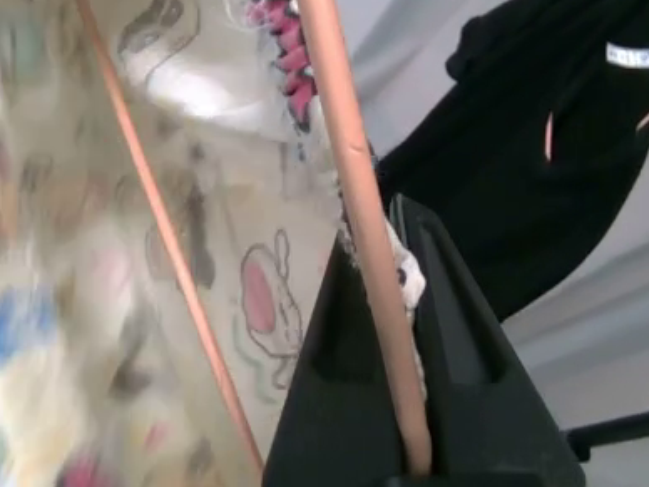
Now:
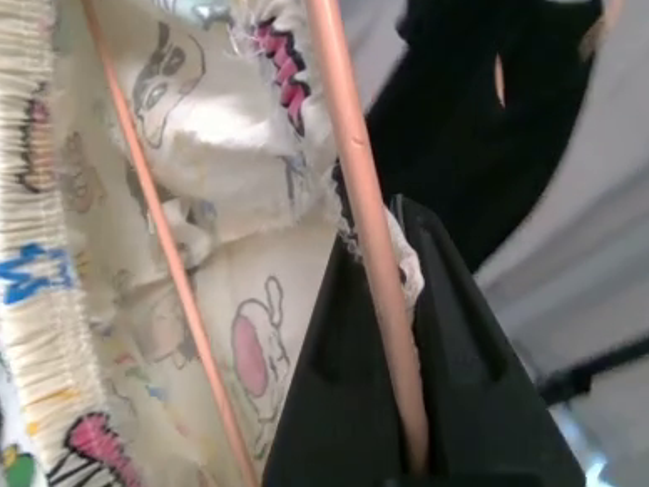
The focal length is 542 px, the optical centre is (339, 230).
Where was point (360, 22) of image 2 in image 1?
[401, 49]
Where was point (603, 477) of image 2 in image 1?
out of view
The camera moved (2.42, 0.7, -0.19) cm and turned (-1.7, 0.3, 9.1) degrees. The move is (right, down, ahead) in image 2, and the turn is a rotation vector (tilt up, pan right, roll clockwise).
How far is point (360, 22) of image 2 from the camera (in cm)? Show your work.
Match in image 1: (401, 49)
Lens distortion: small
Corrected for the turn = (401, 49) rotated by (1.7, -0.3, -9.1) degrees = (368, 24)
Parallax in x = 368 − 360 = 8 px, too small to triangulate
Depth ≈ 154.9 cm
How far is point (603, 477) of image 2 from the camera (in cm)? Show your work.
Match in image 1: out of view, so can't triangulate
Depth ≈ 144.7 cm
